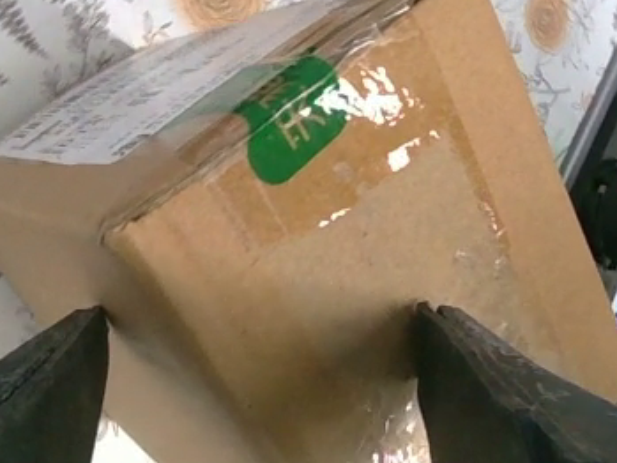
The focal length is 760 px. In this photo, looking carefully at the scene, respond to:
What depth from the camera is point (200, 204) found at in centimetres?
11.9

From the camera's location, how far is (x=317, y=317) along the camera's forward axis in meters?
0.133

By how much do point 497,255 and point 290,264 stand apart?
5.1 cm

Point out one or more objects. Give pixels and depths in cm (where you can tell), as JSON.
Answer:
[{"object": "white shipping label", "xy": [163, 89]}, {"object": "green sticker", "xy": [290, 121], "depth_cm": 12.8}, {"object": "express box", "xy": [322, 186], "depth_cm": 13.2}]

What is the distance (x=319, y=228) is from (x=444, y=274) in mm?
32

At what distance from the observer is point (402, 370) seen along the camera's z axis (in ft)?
0.479

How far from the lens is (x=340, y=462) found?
0.138 meters

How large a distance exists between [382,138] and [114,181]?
0.049 metres

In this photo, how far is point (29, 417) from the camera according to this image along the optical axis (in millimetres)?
94

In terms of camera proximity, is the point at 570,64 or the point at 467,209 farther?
the point at 570,64

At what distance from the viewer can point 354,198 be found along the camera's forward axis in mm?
136

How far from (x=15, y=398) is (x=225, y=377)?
3.9cm

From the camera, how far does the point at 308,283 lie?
132mm

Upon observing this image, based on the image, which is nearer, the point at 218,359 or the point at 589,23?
the point at 218,359

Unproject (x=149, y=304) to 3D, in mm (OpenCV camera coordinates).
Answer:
(-25, 12, 120)

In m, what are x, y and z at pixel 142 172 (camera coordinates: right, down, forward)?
(-0.028, -0.010, 0.127)

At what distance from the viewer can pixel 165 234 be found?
0.116 metres

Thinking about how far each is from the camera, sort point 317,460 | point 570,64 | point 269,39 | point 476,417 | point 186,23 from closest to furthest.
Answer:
point 476,417, point 317,460, point 269,39, point 186,23, point 570,64
